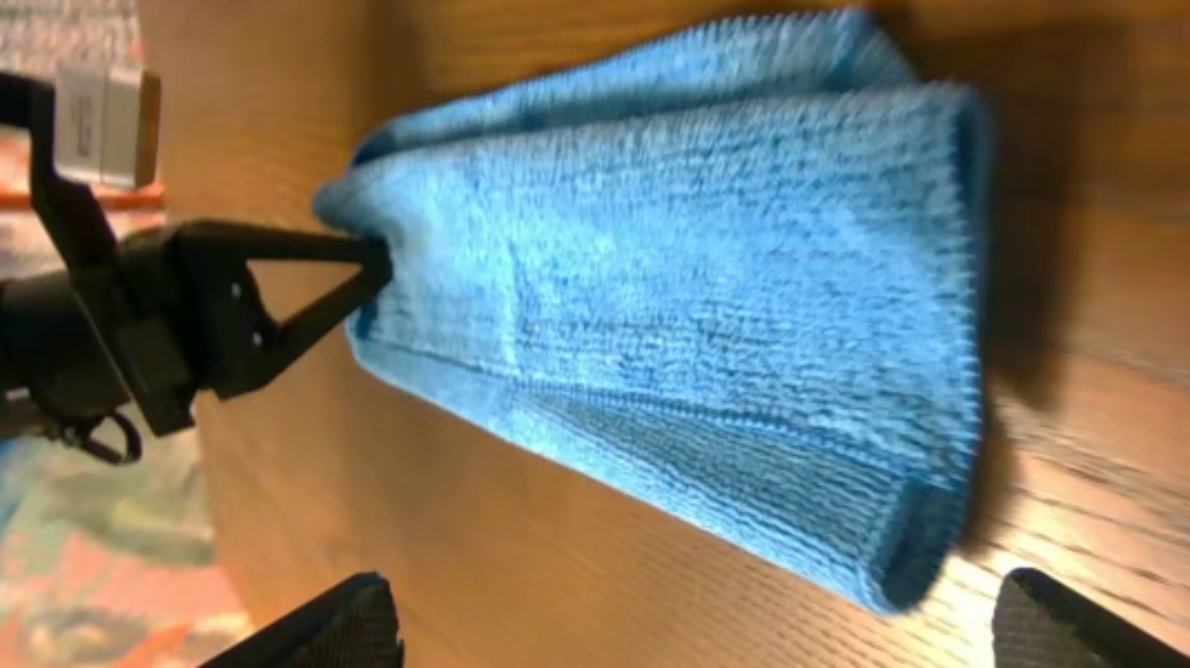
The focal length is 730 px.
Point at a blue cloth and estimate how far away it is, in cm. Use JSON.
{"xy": [676, 221], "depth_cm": 16.7}
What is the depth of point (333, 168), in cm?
37.8
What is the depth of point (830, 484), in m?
0.147
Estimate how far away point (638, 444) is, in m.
0.189
